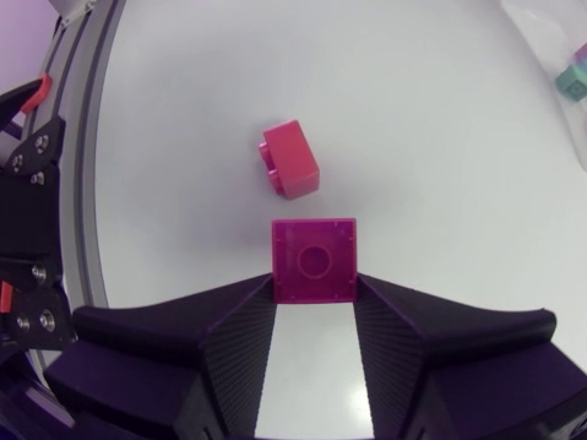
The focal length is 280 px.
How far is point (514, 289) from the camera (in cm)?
15.0
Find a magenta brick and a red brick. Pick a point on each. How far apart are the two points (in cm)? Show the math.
Magenta brick: at (314, 250), depth: about 10.3 cm
Red brick: at (289, 159), depth: about 13.4 cm
Gap in the image plane: about 4.1 cm
Depth gap = 13.4 - 10.3 = 3.1 cm
Straight-line distance = sqrt(gap in the image plane^2 + depth gap^2) = sqrt(4.1^2 + 3.1^2) = 5.1 cm
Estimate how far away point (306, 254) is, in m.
0.102
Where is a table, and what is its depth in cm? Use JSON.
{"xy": [465, 184], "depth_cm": 16.5}
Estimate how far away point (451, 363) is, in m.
0.038
